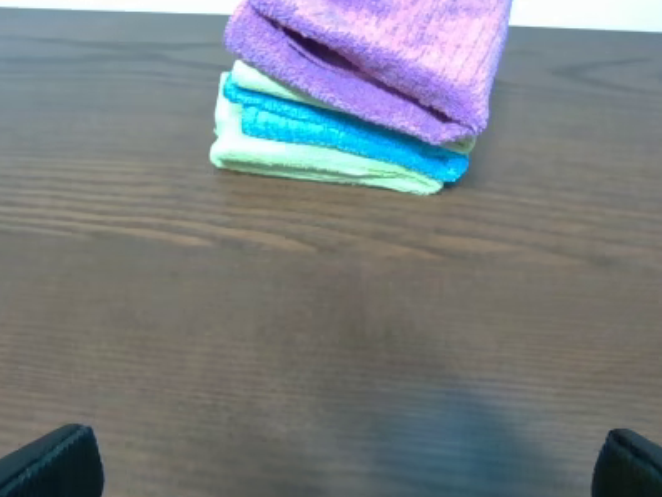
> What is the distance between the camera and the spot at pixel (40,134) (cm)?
roughly 41.7 centimeters
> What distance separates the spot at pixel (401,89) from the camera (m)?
roughly 0.302 meters
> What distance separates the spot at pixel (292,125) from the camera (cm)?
roughly 33.8 centimeters
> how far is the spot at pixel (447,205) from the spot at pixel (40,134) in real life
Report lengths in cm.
roughly 30.9 centimeters
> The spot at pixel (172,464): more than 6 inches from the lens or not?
yes
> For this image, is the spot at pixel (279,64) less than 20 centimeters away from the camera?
no
